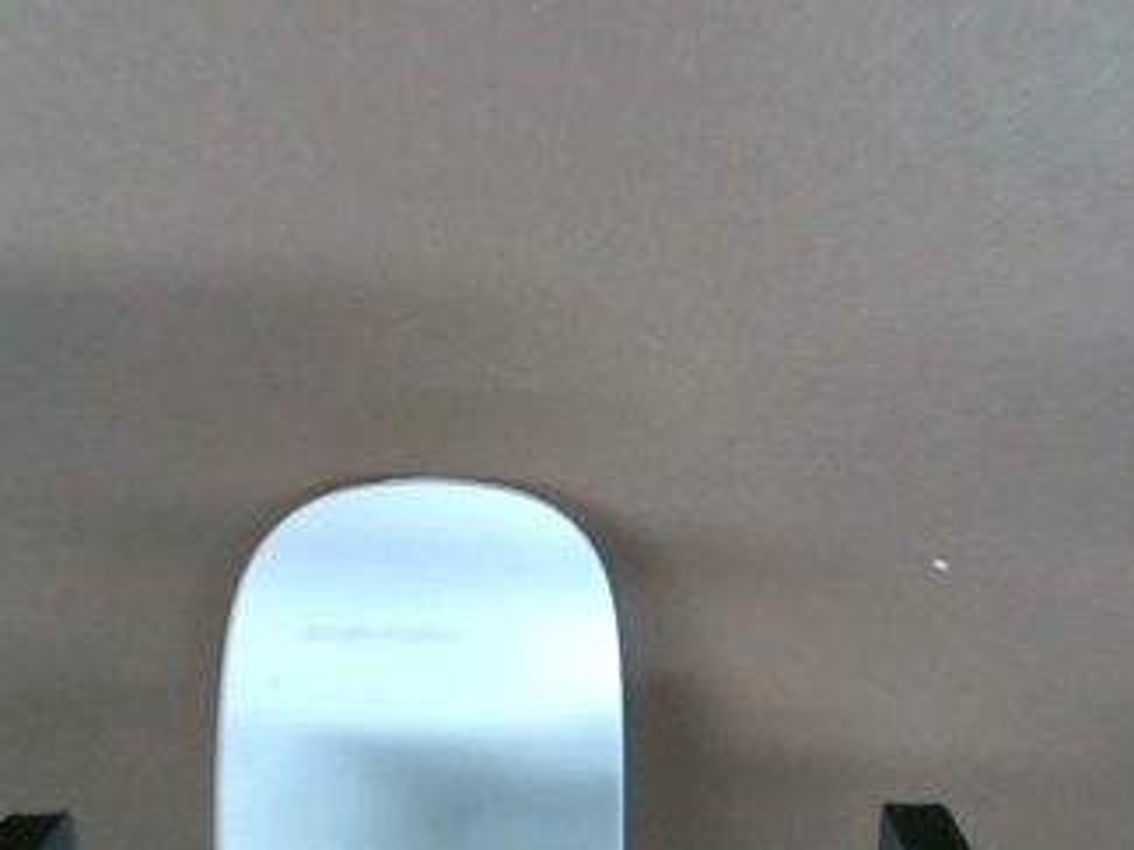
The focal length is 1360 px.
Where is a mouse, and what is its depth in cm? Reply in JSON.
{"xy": [425, 638], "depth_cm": 19.6}
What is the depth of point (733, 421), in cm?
20.6
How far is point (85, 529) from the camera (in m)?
0.21
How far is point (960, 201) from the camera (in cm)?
20.2
